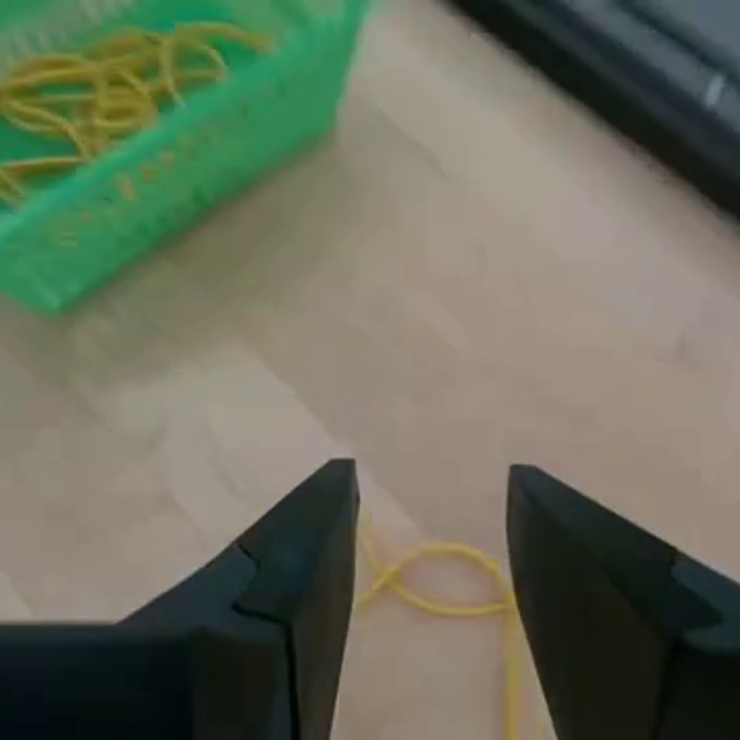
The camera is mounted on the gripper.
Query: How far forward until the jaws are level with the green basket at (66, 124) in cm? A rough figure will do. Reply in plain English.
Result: 15 cm more.
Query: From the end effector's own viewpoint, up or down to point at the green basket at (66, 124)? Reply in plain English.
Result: Looks like up.
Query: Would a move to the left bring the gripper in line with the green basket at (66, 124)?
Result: yes
